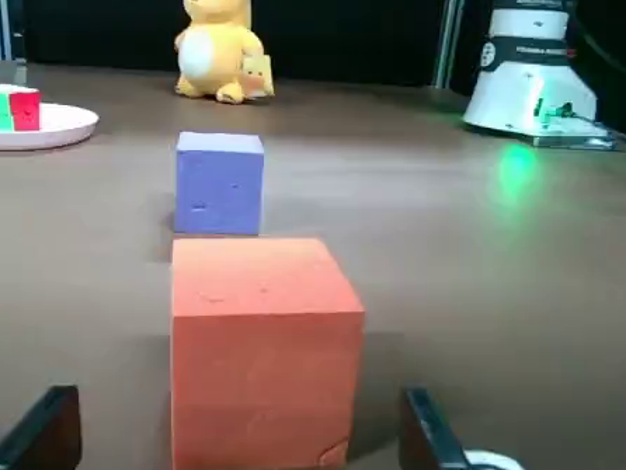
Would you mind estimating how wide the orange block at 267,313 is?
a: 0.060 m
b: 0.279 m
c: 0.129 m
Answer:
a
Which is further into the scene, the purple block at 218,166 or the orange block at 267,313?
a: the purple block
b: the orange block
Answer:
a
